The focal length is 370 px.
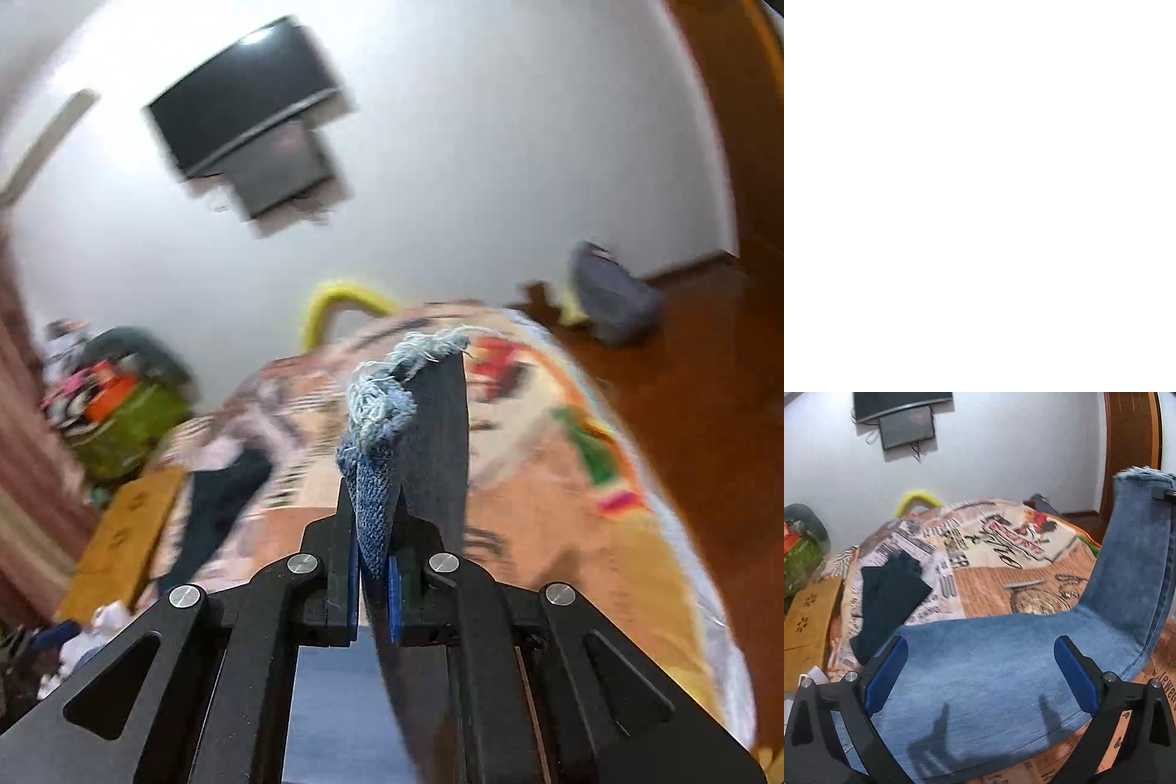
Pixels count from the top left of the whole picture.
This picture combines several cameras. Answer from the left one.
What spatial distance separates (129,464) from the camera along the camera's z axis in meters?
1.520

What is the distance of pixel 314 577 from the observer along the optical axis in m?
0.074

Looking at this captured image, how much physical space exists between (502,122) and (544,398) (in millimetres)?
1312

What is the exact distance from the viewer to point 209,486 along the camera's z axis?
68.9 centimetres

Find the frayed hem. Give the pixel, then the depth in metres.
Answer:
(375, 410), 0.083 metres

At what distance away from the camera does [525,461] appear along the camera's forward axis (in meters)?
0.447

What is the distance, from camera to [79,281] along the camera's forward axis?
143.5 cm

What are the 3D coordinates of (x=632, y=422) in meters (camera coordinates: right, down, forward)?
(0.778, 0.091, 1.032)

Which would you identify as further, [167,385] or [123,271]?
[167,385]

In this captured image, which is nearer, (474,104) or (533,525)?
(533,525)

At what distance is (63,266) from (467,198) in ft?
6.874

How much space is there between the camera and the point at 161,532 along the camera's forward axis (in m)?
0.746

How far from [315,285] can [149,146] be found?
41.31 inches

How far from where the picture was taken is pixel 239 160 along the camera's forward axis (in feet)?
3.888

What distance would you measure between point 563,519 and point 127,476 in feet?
6.520

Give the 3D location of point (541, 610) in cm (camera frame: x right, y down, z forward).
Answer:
(3.2, 4.4, 6.3)

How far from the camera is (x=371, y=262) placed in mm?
1514

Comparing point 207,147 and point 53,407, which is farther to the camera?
point 53,407
